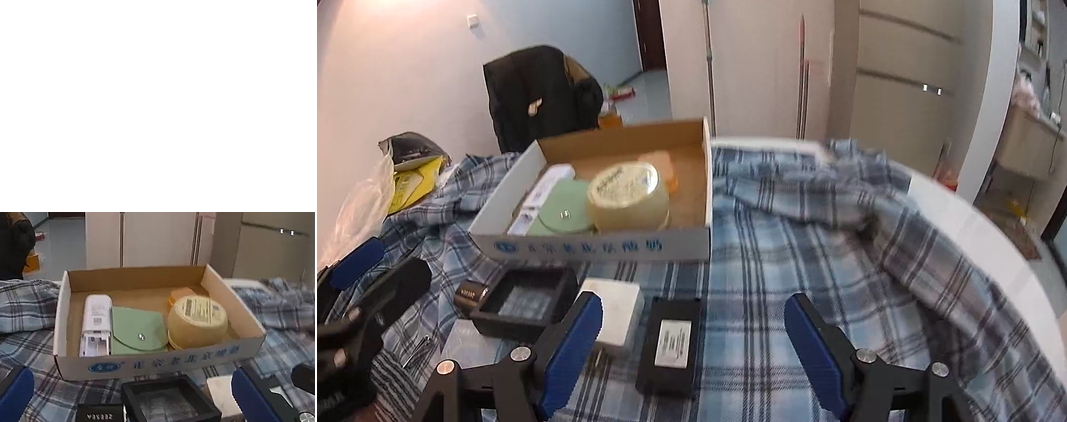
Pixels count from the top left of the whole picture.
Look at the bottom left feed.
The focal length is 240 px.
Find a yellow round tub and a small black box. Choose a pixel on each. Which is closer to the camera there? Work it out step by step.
Yellow round tub: pixel (198, 321), depth ~ 25.5 cm
Small black box: pixel (100, 421), depth ~ 16.8 cm
Comparison: 16.8 < 25.5
Answer: small black box
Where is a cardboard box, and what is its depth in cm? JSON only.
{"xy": [227, 292], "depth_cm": 33.7}
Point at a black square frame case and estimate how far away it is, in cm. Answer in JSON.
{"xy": [170, 409], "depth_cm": 20.9}
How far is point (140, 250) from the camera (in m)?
1.738
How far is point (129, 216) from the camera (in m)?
1.612
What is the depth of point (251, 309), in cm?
35.7
